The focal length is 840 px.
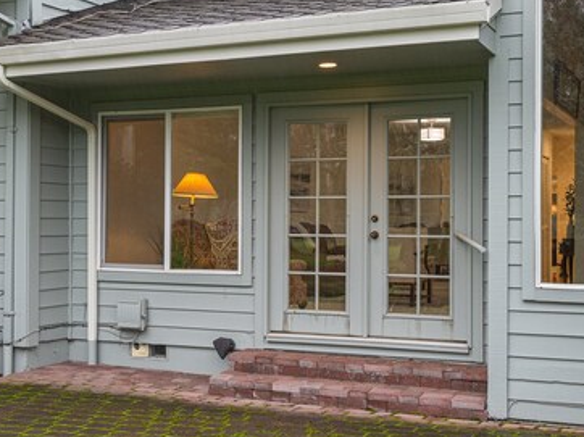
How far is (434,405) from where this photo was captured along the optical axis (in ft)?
18.8

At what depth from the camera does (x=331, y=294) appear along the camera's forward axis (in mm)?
6925

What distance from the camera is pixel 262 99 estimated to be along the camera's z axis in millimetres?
7132

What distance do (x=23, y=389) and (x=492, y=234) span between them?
3.82 m

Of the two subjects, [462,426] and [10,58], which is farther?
[10,58]

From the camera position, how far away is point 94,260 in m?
7.72

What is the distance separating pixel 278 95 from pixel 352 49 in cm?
145

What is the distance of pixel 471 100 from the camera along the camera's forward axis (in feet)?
21.0

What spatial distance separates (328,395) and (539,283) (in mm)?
1708

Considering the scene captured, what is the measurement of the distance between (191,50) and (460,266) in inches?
103

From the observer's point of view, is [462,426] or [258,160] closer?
[462,426]

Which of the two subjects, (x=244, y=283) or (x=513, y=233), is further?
(x=244, y=283)

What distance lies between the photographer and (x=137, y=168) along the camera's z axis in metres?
7.70

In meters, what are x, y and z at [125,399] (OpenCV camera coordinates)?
(-1.25, 1.35, 6.29)

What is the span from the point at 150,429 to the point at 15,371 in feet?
7.84

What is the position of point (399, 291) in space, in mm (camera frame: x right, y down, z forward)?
(860, 581, 6675)

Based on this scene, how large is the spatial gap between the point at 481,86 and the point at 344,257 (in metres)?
1.75

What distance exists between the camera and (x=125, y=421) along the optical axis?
559 cm

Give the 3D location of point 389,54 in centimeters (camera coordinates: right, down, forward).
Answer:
(69, -116, 590)

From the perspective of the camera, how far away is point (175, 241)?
24.7 ft

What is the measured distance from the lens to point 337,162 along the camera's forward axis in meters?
6.94
